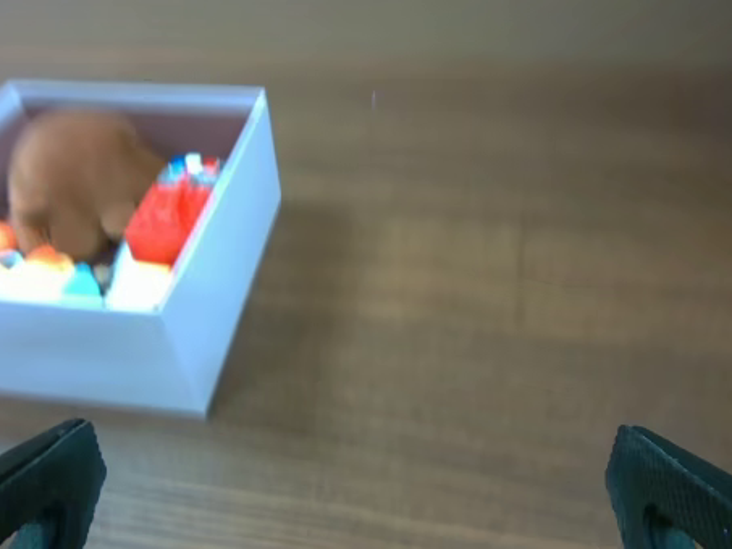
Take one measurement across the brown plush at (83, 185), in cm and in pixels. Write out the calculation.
True span ≈ 9.5 cm
Opposite edges: (72, 258), (95, 111)
Apparent span = √((95 - 72)² + (258 - 111)²) = 149 px
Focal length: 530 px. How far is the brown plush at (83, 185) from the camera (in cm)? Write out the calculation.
Depth = focal length × true span / apparent span = 530 × 9.5 / 149 = 33.8 cm
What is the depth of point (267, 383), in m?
0.30
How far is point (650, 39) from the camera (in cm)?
55.6
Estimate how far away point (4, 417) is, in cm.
28.6
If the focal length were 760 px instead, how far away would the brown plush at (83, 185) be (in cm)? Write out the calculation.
Depth = focal length × true span / apparent span = 760 × 9.5 / 149 = 48.5 cm
